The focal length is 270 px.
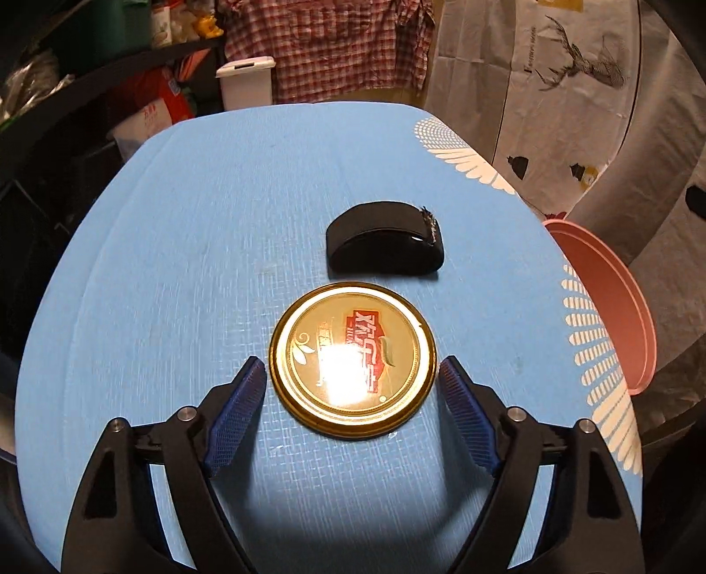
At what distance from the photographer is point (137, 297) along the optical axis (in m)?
0.13

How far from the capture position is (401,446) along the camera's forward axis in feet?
0.34

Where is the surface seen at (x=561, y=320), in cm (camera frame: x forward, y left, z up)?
(14.7, -14.5, -2.3)

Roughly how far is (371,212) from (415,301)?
55 millimetres

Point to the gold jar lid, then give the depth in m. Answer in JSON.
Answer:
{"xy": [353, 360], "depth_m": 0.116}

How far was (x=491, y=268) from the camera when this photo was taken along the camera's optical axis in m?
0.17

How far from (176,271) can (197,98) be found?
3.476 feet

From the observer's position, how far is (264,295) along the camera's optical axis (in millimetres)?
143

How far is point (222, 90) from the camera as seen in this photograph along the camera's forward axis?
627 millimetres

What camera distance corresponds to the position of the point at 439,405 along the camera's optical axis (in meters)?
0.12

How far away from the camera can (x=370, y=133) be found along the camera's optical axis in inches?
11.20

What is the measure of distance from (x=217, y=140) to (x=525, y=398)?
376 millimetres

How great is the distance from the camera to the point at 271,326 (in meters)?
0.13

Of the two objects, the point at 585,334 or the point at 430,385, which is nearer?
the point at 430,385

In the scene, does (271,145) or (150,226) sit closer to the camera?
(150,226)

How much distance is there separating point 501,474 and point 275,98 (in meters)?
1.18

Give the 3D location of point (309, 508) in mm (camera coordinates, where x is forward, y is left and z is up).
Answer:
(84, 18, -91)

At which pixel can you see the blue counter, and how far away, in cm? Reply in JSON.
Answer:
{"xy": [199, 221], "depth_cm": 17.4}

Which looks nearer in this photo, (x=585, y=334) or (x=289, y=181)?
(x=585, y=334)
